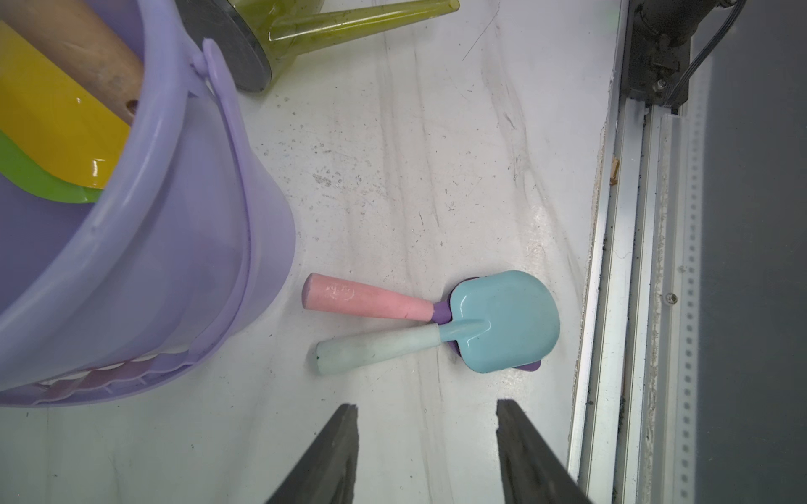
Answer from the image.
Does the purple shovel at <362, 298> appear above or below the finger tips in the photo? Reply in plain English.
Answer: The purple shovel at <362, 298> appears above the finger tips in the photo.
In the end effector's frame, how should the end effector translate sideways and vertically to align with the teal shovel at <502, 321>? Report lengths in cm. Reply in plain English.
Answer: It's 6.9 cm to the right and 6.2 cm down.
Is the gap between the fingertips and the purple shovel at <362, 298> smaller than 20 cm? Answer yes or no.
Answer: yes
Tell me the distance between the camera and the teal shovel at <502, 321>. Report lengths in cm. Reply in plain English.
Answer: 23.1 cm.
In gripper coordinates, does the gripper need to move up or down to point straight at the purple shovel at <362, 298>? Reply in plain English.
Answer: Go down.
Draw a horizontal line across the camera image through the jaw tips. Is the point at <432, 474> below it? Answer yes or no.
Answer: Yes.
